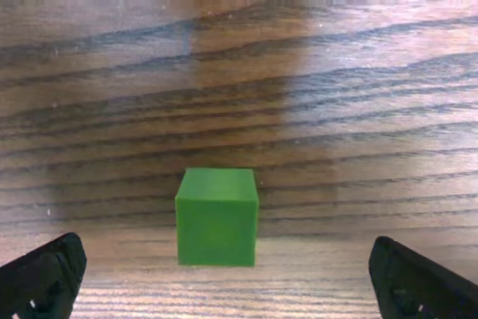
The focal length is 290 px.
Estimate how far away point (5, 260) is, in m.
0.128
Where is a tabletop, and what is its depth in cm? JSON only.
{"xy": [384, 105], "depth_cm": 10.5}
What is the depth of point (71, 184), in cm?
11.5
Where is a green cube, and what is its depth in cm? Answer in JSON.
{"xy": [217, 217], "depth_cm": 9.1}
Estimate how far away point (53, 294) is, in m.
0.083
